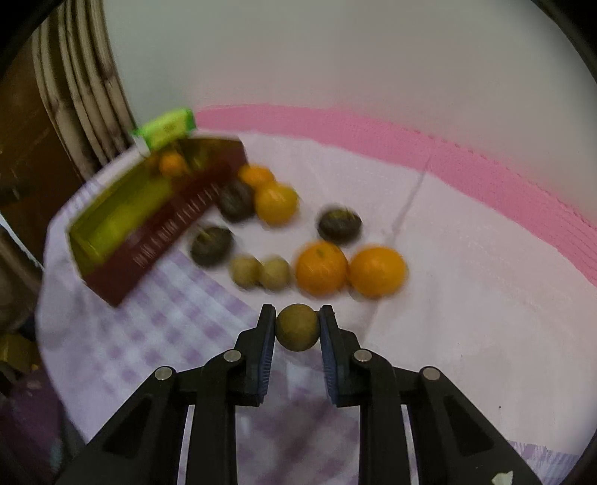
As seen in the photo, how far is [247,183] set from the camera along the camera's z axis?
23.7 cm

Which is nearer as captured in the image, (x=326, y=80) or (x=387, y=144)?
(x=387, y=144)

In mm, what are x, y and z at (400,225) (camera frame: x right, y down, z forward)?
(100, -27, 207)

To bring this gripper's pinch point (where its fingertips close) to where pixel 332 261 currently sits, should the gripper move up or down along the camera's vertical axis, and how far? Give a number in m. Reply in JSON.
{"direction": "up", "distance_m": 0.031}

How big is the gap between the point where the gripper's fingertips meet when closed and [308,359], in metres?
0.038

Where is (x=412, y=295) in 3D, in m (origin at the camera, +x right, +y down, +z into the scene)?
(0.090, 0.033, 0.162)

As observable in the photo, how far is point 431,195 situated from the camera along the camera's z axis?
235mm

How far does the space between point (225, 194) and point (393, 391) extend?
22.7 cm

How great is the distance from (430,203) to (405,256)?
0.093 meters

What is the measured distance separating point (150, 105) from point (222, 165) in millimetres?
936

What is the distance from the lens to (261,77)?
16.85 inches

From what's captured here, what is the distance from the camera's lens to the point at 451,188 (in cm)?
24.3

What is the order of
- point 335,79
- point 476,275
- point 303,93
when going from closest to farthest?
point 476,275
point 335,79
point 303,93

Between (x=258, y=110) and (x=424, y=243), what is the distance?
506mm

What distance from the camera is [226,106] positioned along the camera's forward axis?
21.51 inches

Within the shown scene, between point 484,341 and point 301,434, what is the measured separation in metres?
0.154

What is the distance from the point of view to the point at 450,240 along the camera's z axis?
192mm

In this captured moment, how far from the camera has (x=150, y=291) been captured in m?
0.189

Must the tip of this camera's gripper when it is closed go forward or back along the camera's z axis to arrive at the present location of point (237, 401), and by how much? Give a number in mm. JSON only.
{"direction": "back", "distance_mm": 64}

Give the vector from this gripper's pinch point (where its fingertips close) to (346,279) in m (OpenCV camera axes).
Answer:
(0.038, -0.016, 0.049)

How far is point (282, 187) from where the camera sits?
215mm

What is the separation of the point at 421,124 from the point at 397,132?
5.3 centimetres

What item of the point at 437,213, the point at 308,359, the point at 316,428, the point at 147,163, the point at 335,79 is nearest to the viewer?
the point at 316,428

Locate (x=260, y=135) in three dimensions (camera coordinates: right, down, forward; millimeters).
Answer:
(-67, -219, 383)

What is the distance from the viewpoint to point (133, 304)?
18.1 cm

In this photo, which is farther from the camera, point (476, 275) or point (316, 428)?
point (476, 275)

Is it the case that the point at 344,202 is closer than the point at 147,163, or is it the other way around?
the point at 344,202
